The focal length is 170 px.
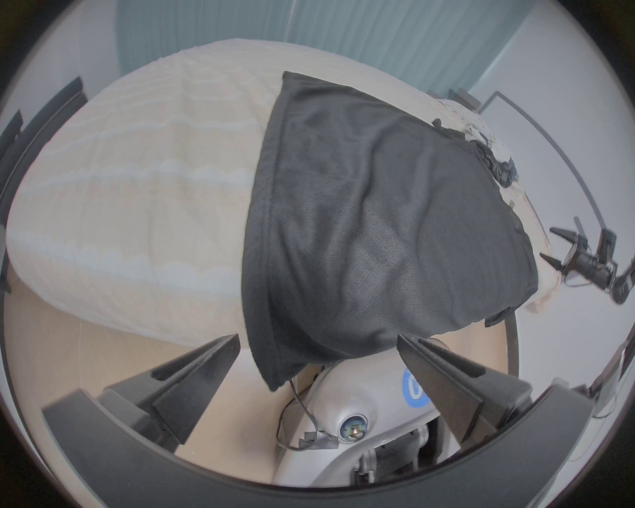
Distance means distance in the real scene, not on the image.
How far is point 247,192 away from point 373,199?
0.314 feet

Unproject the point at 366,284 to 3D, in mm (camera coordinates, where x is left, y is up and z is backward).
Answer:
(-32, -20, -107)

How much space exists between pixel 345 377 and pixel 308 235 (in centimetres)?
26.9

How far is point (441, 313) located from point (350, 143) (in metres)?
0.185

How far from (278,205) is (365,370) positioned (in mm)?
302

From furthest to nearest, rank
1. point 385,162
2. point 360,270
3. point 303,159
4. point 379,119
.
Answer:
point 379,119 → point 385,162 → point 303,159 → point 360,270

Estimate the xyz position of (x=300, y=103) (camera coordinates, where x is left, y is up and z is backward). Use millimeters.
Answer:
(21, 190, -172)

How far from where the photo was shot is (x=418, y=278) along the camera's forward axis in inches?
4.72

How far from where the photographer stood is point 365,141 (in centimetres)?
17.1

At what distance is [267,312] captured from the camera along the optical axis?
0.089 m

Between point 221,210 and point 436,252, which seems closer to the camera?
point 221,210

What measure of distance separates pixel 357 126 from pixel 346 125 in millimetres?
21

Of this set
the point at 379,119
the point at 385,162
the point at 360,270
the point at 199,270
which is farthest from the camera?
the point at 379,119

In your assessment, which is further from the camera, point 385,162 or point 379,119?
point 379,119

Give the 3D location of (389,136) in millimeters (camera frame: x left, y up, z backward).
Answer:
(-103, 166, -203)

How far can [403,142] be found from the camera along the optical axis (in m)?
0.211

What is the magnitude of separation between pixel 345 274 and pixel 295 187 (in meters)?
0.069

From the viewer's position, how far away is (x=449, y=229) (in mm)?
157

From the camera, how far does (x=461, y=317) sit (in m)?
0.132

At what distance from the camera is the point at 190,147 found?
11.0cm

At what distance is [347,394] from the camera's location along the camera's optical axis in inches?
8.79

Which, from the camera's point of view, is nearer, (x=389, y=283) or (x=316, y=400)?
(x=389, y=283)

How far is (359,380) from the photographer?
24.2 centimetres
